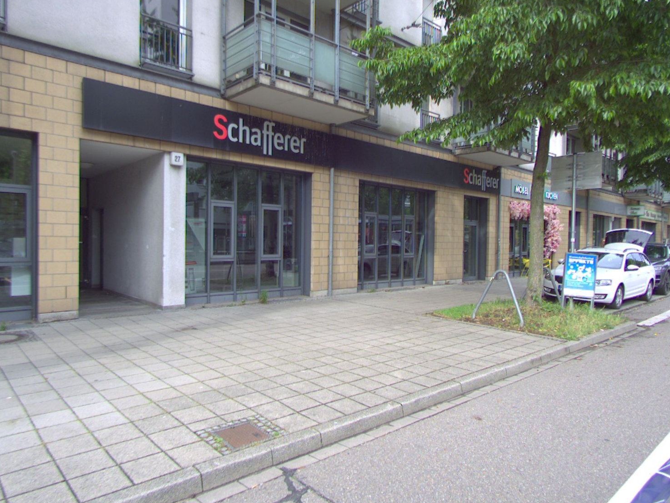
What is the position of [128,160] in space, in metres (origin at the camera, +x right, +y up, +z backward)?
(-4.54, 1.92, -9.66)

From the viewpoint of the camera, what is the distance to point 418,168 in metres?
13.7

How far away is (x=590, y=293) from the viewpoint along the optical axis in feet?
32.4

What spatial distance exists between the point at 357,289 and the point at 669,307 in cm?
805

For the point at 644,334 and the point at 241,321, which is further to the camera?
the point at 644,334

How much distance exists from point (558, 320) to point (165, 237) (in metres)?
7.43

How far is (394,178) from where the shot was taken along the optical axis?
13.2 metres

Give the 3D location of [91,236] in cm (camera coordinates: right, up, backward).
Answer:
(-673, 40, -1210)

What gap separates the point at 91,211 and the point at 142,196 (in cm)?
380

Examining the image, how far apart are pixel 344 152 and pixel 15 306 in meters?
7.70

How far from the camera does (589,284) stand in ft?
32.5

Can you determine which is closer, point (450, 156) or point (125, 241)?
point (125, 241)

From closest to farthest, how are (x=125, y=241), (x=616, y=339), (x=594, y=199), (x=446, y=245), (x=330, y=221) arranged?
(x=616, y=339) → (x=125, y=241) → (x=330, y=221) → (x=446, y=245) → (x=594, y=199)

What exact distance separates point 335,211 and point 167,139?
15.3 feet

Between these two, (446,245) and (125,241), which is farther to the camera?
(446,245)

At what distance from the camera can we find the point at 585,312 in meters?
8.49

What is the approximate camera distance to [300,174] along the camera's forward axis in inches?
448

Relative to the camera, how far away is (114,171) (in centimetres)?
1066

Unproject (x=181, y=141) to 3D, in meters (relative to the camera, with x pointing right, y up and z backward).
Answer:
(-2.95, 2.04, -8.53)

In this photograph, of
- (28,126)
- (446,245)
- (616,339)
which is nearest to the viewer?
(28,126)

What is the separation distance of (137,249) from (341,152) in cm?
537

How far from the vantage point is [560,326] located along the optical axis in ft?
26.7

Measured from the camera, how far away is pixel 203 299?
925 cm
